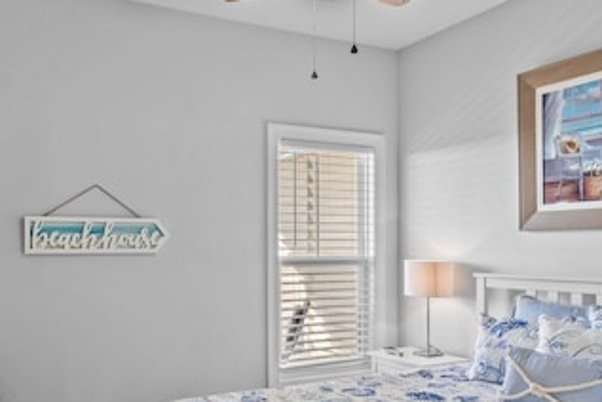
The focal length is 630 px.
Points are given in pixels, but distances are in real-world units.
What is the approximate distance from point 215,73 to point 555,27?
1.95 m

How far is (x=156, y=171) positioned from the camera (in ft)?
12.3

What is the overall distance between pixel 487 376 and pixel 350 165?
1.95 metres

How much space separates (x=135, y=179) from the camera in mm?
3667

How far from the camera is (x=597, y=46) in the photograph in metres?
3.40

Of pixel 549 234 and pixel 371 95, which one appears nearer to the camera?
pixel 549 234

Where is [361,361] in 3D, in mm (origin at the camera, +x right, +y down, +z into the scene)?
(429, 1155, 4503)

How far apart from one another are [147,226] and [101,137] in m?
0.57

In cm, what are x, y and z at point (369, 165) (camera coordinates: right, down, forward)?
(48, -25, 466)

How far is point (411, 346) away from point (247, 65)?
2255mm

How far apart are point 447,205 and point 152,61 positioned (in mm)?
2097

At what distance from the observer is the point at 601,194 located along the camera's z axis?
3309mm

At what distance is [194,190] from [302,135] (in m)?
0.87

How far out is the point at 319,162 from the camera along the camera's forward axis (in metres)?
4.46

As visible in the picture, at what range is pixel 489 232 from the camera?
3964 millimetres

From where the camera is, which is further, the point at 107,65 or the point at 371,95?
the point at 371,95

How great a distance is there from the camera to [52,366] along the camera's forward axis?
3326mm

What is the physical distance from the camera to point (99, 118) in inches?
141

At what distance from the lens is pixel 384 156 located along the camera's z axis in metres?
4.68

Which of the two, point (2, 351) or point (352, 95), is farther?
point (352, 95)

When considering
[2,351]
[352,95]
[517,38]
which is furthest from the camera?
[352,95]

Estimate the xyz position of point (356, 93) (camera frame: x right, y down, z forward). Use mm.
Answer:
(378, -748, 4581)

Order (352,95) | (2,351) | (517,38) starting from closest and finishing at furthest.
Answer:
(2,351) < (517,38) < (352,95)
